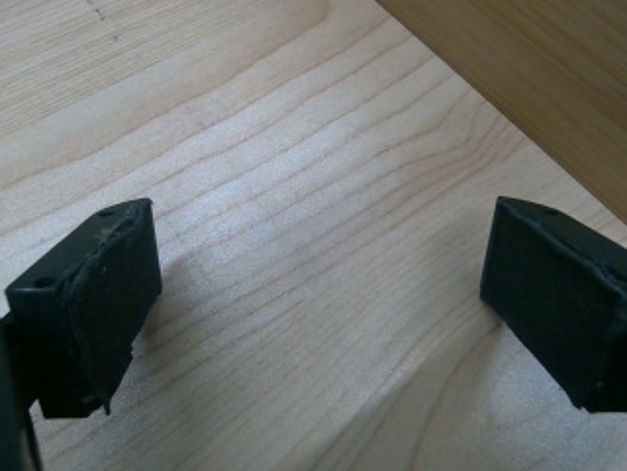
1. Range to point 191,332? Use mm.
about 94 mm
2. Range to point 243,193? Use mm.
about 110 mm
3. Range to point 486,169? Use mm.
about 117 mm
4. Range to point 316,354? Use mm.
about 94 mm
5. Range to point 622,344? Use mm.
about 63 mm
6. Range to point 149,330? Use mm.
about 94 mm
